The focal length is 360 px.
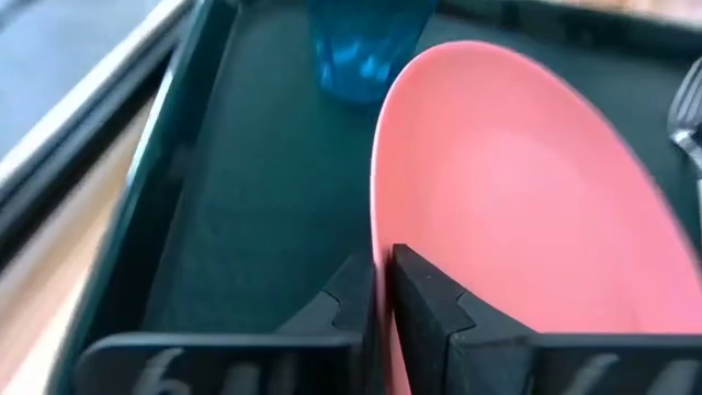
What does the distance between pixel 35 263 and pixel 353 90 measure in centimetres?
19.7

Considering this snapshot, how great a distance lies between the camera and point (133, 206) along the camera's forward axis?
0.168m

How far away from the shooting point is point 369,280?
79mm

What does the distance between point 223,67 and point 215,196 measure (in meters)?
0.094

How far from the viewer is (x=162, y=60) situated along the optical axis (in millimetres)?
224

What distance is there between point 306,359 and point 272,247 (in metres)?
0.152

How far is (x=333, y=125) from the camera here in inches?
8.85

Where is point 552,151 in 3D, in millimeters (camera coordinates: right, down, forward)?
(103, -25, 183)

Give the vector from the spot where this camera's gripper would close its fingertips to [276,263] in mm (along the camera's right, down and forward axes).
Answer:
(-48, 12, 68)

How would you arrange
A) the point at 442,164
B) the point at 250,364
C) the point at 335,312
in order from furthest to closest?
the point at 442,164 > the point at 335,312 > the point at 250,364

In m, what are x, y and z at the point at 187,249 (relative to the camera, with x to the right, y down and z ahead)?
(-0.086, 0.025, 0.182)

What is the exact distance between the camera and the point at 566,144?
0.184 m

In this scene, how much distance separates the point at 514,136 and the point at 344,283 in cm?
13.9

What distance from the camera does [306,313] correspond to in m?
0.064

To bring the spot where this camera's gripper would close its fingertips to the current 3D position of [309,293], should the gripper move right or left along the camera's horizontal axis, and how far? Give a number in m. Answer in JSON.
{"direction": "left", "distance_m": 0.032}

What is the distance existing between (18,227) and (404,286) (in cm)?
19.8

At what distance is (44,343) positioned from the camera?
16.3cm

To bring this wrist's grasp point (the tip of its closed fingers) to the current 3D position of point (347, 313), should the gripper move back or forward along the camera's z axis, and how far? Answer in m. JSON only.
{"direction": "back", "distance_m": 0.046}

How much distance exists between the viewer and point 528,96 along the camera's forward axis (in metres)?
0.174

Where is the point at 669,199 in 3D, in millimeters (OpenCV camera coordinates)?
(210, -1, 233)

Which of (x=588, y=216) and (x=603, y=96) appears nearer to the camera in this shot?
(x=588, y=216)

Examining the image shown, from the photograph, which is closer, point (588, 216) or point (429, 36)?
point (588, 216)

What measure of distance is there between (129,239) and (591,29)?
341 millimetres

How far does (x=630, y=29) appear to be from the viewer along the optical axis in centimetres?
26.8

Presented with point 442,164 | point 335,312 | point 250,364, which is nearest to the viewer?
point 250,364

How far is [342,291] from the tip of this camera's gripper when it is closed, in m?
0.038
